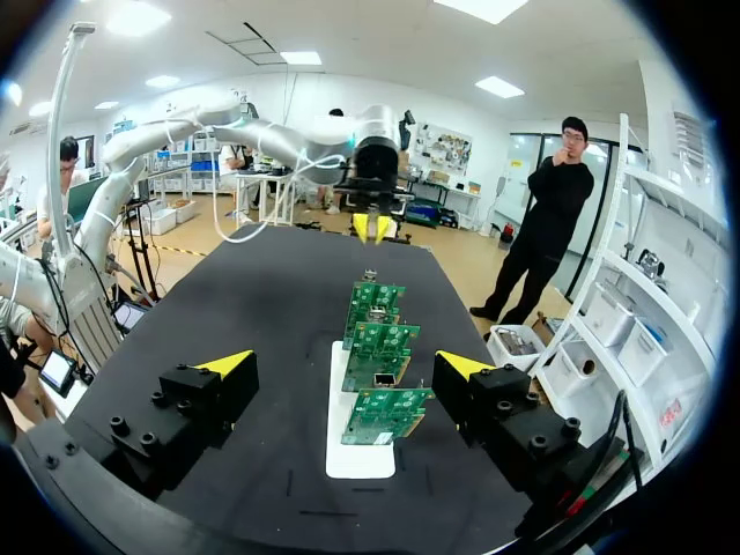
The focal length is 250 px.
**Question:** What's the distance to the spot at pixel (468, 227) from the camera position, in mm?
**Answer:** 4328 millimetres

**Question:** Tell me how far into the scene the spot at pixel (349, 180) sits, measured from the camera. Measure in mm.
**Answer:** 396 millimetres

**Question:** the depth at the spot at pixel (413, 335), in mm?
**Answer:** 239 millimetres

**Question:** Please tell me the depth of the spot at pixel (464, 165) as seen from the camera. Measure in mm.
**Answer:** 4124 millimetres

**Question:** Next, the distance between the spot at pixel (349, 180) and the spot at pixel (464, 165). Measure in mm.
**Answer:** 4687 millimetres

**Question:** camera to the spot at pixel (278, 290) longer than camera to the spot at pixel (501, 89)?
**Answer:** no

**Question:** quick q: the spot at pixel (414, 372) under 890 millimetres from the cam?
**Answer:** yes

